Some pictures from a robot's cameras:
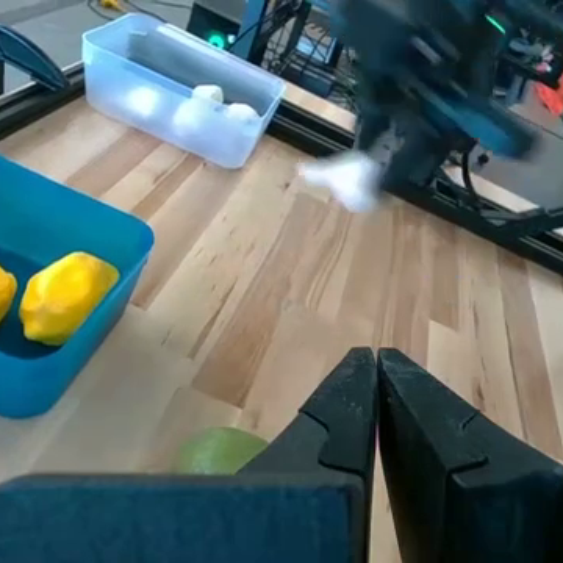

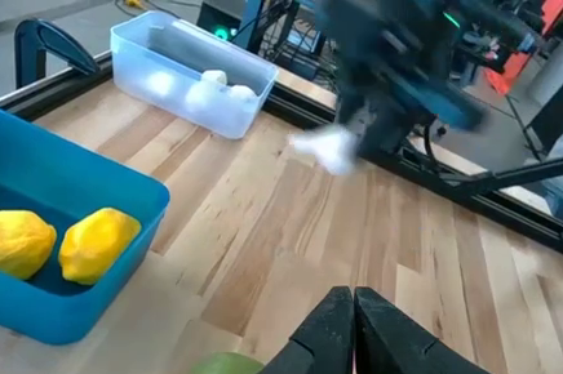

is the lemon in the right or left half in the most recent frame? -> left
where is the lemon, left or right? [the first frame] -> left
